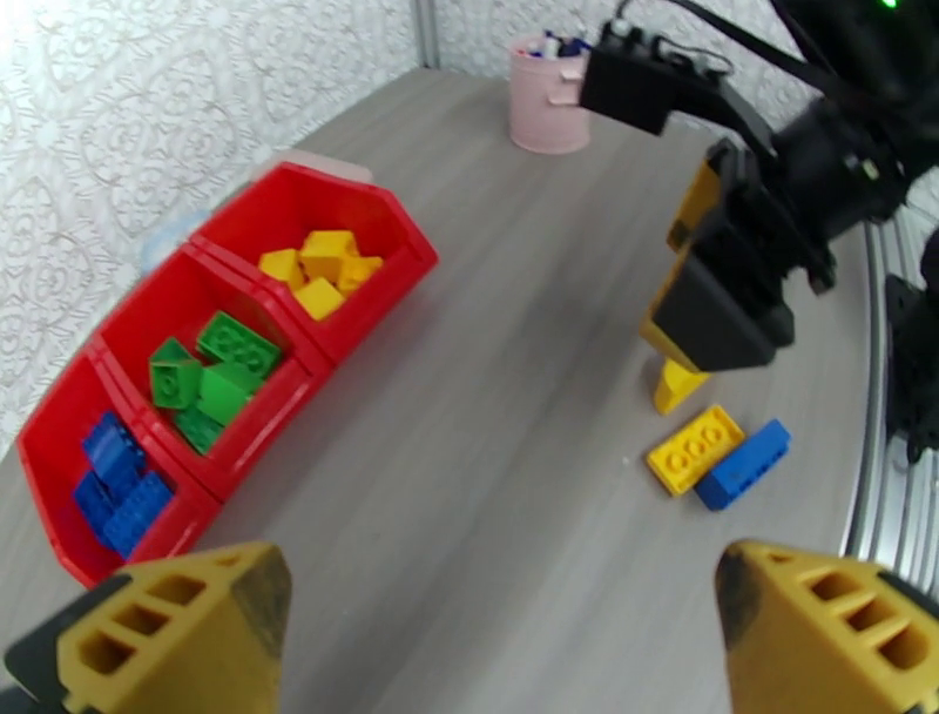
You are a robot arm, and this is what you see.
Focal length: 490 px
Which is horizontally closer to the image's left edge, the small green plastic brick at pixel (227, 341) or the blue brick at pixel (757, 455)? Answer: the small green plastic brick
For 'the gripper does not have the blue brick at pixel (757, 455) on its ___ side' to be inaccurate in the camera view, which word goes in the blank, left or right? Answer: right
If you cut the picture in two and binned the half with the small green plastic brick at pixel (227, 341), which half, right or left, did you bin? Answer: left
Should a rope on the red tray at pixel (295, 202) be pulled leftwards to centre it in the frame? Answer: no
